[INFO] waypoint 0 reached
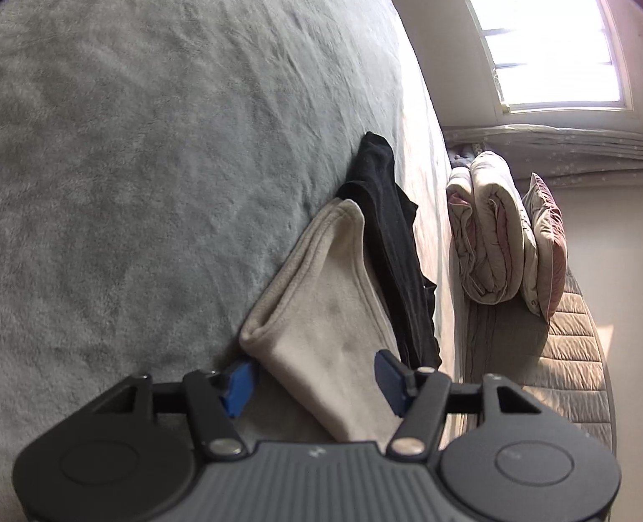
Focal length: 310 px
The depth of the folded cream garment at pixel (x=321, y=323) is 18.9 centimetres.
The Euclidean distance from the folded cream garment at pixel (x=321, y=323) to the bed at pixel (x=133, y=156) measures 14.0 centimetres.
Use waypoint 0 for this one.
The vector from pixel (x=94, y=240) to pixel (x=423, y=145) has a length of 79.1 centimetres.
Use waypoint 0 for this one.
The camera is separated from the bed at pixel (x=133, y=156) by 9.8 centimetres.
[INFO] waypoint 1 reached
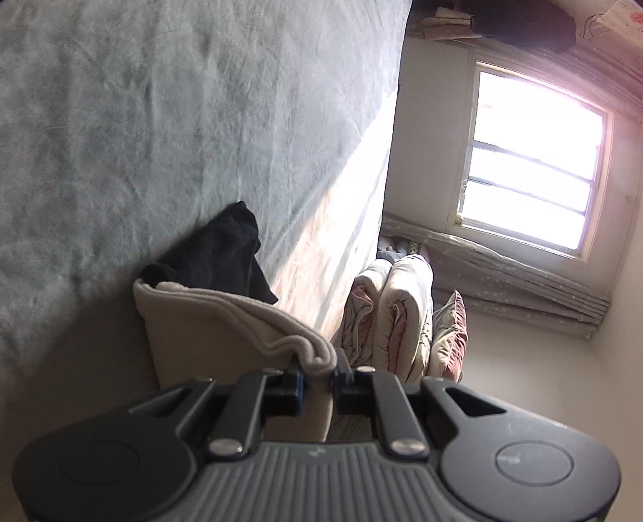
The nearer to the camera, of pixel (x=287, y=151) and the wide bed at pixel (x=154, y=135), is the wide bed at pixel (x=154, y=135).
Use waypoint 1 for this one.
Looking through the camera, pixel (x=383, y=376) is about 9.9 centimetres away.
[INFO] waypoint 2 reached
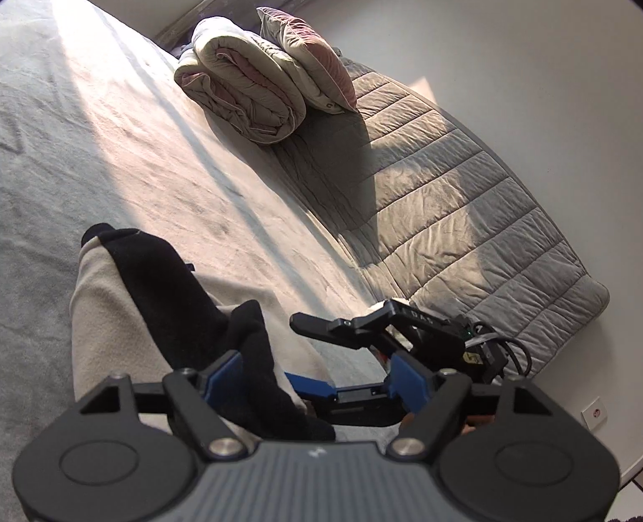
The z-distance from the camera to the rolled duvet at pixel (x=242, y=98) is 94.9 centimetres.
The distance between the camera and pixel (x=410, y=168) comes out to 101.0 centimetres.
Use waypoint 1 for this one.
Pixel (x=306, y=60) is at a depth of 34.4 centimetres.
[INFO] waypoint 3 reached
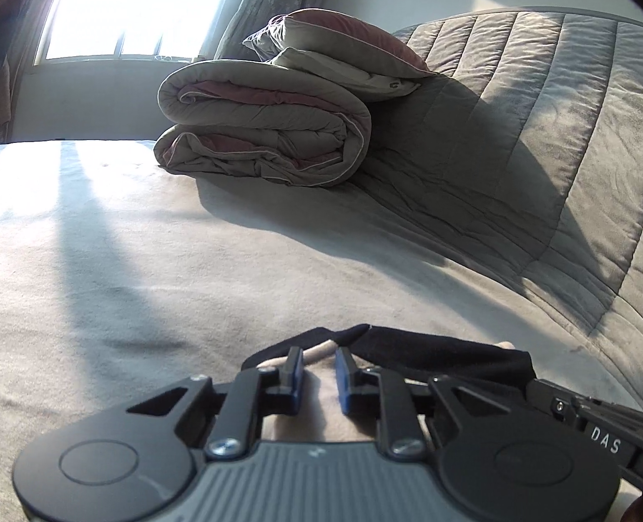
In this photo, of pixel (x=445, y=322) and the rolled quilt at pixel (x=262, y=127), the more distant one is the rolled quilt at pixel (x=262, y=127).
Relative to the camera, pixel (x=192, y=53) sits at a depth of 171.6 centimetres.
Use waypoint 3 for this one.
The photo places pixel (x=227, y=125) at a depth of 61.0 centimetres.
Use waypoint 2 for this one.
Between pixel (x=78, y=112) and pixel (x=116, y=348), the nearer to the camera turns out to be pixel (x=116, y=348).
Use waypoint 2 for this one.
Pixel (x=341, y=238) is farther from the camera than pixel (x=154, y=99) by 39.9 centimetres.
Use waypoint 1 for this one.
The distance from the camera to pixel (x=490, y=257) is 210.6 centimetres.
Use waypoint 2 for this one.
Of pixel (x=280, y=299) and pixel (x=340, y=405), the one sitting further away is pixel (x=280, y=299).
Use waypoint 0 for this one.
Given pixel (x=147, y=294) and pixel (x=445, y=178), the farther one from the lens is pixel (x=445, y=178).
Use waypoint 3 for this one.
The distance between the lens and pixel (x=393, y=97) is 73.6 centimetres.
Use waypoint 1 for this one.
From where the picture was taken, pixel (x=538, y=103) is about 182.8 centimetres away.
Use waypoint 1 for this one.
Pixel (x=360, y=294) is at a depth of 102.4 centimetres.
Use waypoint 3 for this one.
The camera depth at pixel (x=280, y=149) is 67.2 centimetres.
